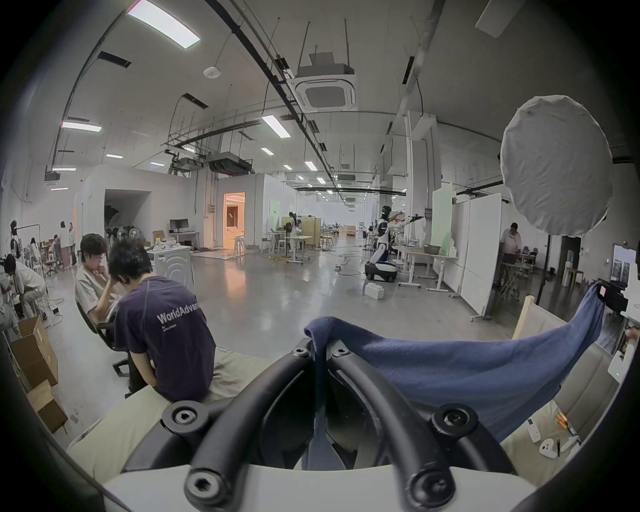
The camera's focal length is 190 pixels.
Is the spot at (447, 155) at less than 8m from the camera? Yep.
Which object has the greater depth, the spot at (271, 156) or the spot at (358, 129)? spot at (271, 156)
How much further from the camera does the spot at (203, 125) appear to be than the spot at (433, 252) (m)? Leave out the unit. 1.31
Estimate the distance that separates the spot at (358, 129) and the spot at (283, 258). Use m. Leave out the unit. 5.13
